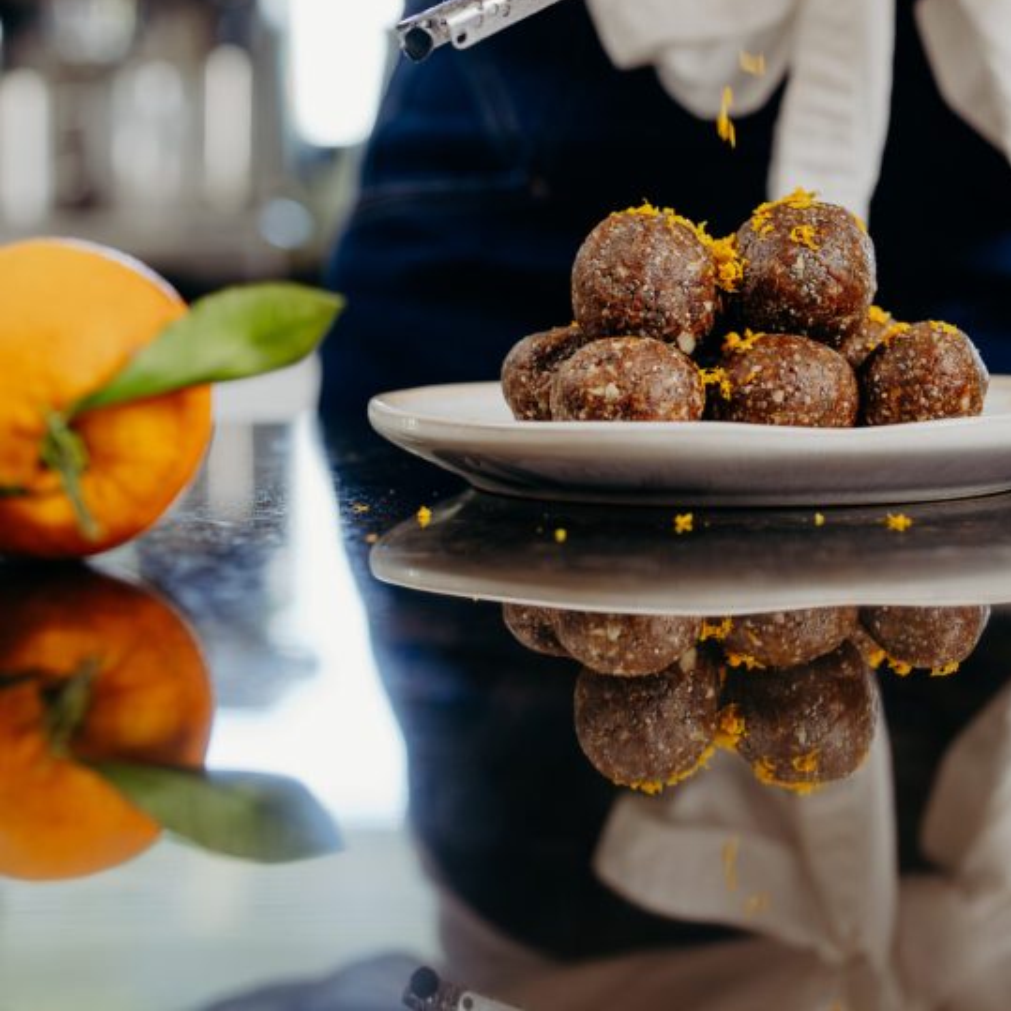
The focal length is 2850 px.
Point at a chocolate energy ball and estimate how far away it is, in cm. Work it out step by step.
Position in the image: (627, 383)
Edges: (552, 385), (702, 383)
Size in pixels = √((702 − 552)² + (385 − 383)²) = 150 px
Actual size ≈ 3.6 cm
Distance = focal length × actual size ÷ size in pixels = 2850 × 3.6 ÷ 150 = 68.4 cm
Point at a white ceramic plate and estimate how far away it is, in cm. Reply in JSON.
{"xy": [753, 449], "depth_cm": 66.1}
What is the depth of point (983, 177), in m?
0.97
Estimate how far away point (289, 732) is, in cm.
54.0
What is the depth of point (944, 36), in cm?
94.4
